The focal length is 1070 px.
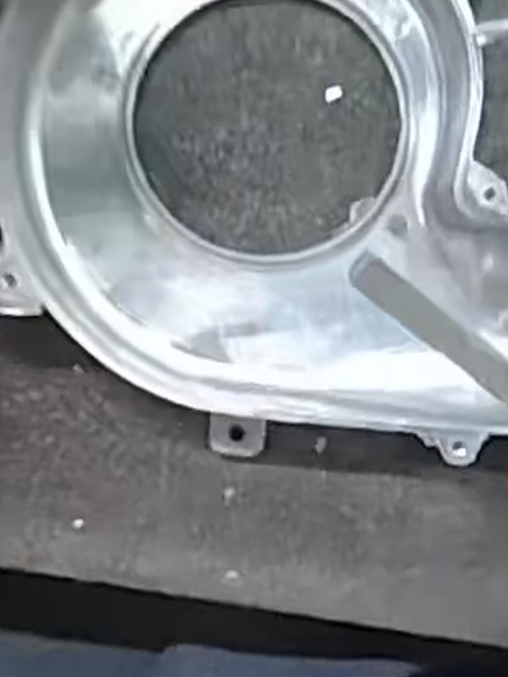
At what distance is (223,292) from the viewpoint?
12.91 inches

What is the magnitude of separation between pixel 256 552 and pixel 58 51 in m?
0.163

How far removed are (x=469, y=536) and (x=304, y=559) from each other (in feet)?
0.170

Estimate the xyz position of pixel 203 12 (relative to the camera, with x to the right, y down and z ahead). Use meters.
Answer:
(-0.015, -0.100, 0.323)

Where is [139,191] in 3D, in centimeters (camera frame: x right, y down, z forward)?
(-3.4, -4.5, 32.5)

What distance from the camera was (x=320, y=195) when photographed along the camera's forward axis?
12.85 inches

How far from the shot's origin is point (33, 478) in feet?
1.092

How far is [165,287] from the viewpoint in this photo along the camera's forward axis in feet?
1.072

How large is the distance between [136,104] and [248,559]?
0.143 metres

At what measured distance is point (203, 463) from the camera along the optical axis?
331 mm

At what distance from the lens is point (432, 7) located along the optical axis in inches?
11.75

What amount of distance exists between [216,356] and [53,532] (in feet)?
0.241

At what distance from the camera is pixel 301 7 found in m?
0.323

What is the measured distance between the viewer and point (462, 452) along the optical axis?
0.985 feet

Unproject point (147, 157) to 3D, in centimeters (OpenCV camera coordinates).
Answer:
(-3.2, -5.5, 32.5)

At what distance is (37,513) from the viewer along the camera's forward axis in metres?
0.333
